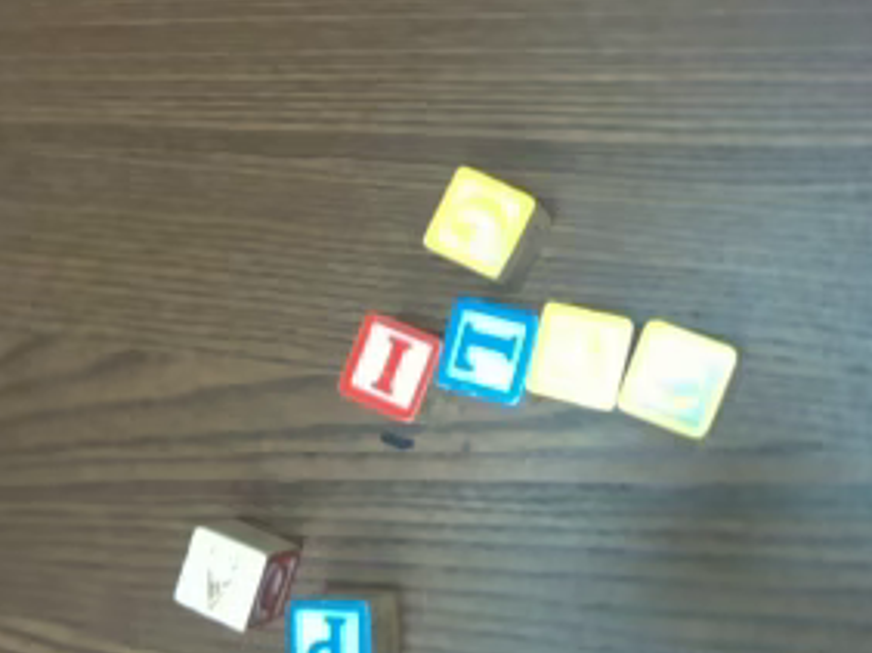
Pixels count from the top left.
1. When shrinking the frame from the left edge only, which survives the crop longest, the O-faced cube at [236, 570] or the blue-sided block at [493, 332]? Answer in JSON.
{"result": "the blue-sided block"}
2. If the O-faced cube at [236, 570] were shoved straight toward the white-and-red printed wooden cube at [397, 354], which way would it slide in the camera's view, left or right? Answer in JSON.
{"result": "right"}
